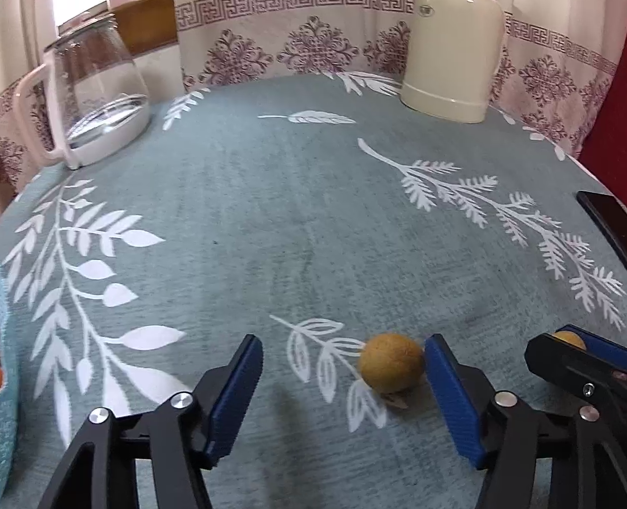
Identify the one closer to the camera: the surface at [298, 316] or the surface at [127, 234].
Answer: the surface at [298, 316]
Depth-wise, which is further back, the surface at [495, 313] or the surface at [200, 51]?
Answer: the surface at [200, 51]
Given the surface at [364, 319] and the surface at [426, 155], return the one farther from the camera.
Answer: the surface at [426, 155]
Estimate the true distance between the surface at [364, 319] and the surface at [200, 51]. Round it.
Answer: approximately 50 cm
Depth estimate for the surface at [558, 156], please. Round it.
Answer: approximately 27 cm
